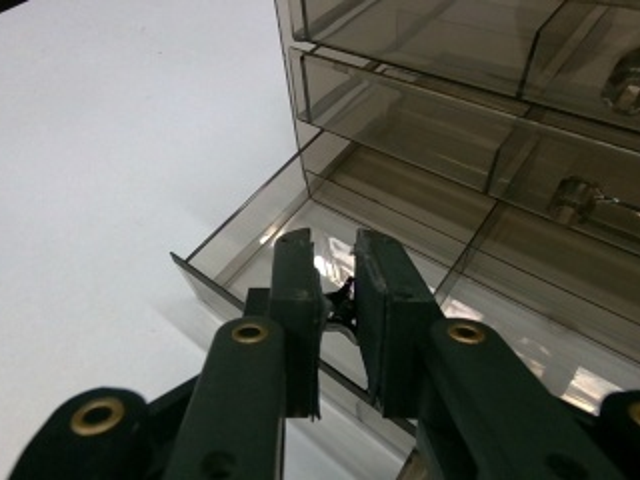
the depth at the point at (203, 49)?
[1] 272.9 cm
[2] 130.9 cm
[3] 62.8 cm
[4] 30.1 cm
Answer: [4]
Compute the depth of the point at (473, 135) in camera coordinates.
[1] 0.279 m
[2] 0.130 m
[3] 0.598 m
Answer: [2]
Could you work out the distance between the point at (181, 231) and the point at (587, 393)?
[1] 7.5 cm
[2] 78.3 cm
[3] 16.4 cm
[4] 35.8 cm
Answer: [3]
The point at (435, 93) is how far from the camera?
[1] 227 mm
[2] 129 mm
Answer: [2]
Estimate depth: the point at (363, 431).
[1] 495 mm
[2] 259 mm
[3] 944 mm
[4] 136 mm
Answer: [4]
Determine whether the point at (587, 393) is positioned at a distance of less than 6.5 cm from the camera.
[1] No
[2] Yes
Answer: [1]
